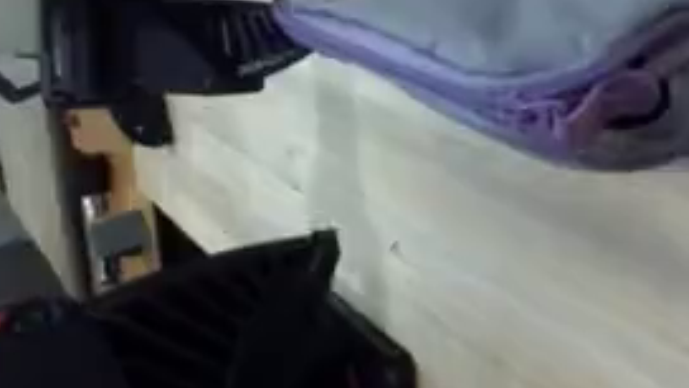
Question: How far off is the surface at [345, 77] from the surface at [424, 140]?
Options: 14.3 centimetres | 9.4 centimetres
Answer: 9.4 centimetres

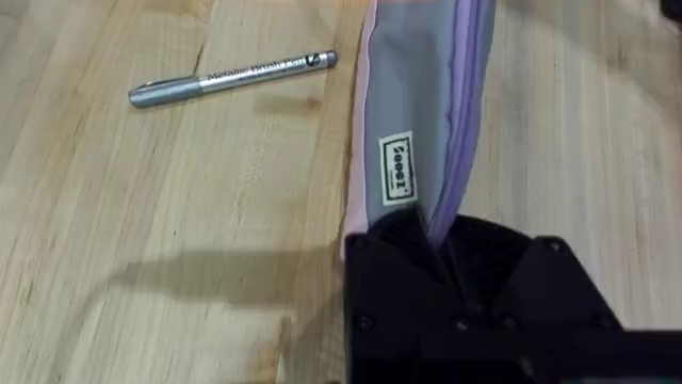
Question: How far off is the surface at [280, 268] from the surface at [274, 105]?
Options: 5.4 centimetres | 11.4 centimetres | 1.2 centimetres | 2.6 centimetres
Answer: 11.4 centimetres

